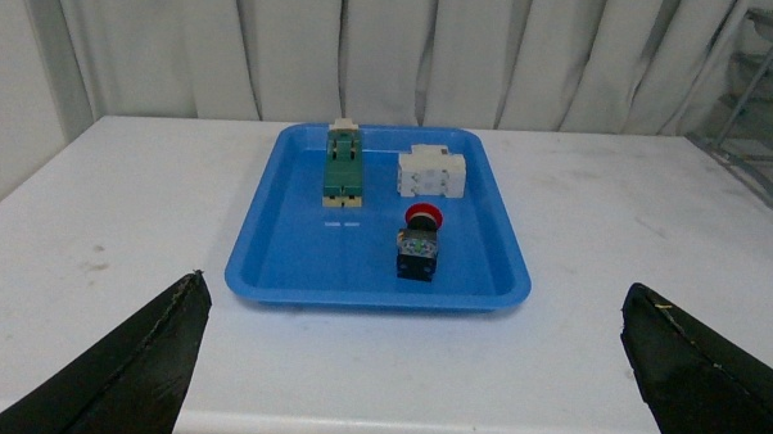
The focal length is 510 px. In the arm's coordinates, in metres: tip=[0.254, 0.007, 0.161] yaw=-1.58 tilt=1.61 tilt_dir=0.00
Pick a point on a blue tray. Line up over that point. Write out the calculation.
Blue tray: at (289, 256)
Spot straight below the gripper: below the picture
Offset right in the picture ~ -0.075 m
Offset up in the picture ~ 0.325 m
Picture right, in the arm's axes = (cos(yaw), sin(yaw)) = (cos(-1.58), sin(-1.58)) = (-0.009, -1.000)
Picture up, in the arm's axes = (-sin(yaw), cos(yaw)) = (1.000, -0.009)
Move = offset right * picture right + offset up * picture up = -0.075 * (-0.009, -1.000) + 0.325 * (1.000, -0.009) = (0.326, 0.072) m
Target = tip + move = (0.254, 0.007) + (0.326, 0.072) = (0.580, 0.079) m
Length of the move = sqrt(0.326**2 + 0.072**2) = 0.334 m
Lined up already (within 0.02 m)? 0.334 >= 0.02, so no
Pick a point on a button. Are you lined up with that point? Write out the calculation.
Button: at (419, 240)
Spot straight below the gripper: below the picture
Offset right in the picture ~ 0.048 m
Offset up in the picture ~ 0.309 m
Picture right, in the arm's axes = (cos(yaw), sin(yaw)) = (cos(-1.58), sin(-1.58)) = (-0.009, -1.000)
Picture up, in the arm's axes = (-sin(yaw), cos(yaw)) = (1.000, -0.009)
Move = offset right * picture right + offset up * picture up = 0.048 * (-0.009, -1.000) + 0.309 * (1.000, -0.009) = (0.309, -0.051) m
Target = tip + move = (0.254, 0.007) + (0.309, -0.051) = (0.563, -0.044) m
Length of the move = sqrt(0.309**2 + (-0.051)**2) = 0.313 m
Lined up (within 0.02 m)? 0.313 >= 0.02, so no
